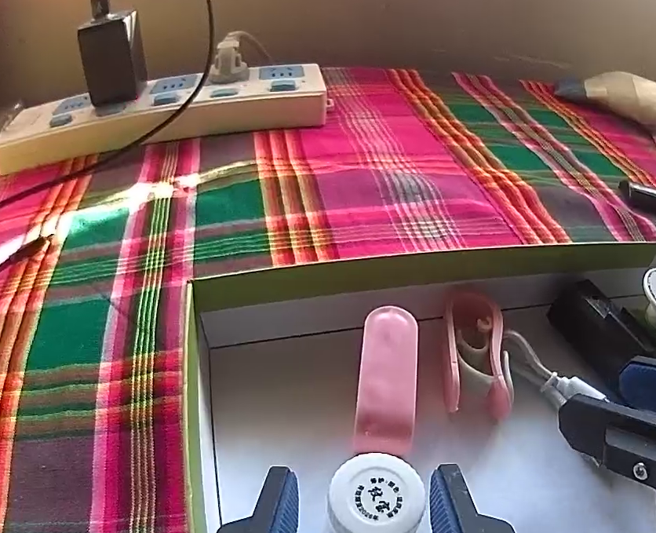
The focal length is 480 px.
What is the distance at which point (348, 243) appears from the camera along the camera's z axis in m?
0.23

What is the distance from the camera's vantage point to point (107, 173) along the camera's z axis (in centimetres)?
29.1

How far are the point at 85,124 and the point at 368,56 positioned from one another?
31.0 centimetres

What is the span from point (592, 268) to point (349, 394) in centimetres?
11.8

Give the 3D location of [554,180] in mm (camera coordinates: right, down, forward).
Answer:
(146, -61, 291)

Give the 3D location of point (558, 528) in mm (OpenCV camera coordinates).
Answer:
(73, 80, 124)

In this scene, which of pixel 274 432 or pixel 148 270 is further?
pixel 148 270

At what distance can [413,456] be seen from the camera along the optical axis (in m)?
0.14

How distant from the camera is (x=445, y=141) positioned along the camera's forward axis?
32.3cm

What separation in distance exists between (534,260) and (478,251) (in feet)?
0.09

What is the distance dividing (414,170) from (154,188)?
0.15 m

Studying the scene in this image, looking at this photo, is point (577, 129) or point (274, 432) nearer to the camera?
point (274, 432)

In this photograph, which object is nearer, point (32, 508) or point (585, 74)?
point (32, 508)

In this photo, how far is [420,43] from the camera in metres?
0.49

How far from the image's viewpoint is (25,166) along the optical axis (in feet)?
1.00

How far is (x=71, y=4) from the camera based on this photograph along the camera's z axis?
0.40 m

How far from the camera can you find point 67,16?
40.9 centimetres

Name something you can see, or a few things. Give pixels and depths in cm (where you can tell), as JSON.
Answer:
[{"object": "white jar", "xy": [375, 508], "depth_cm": 11.3}, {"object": "green-edged box", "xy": [198, 374]}]
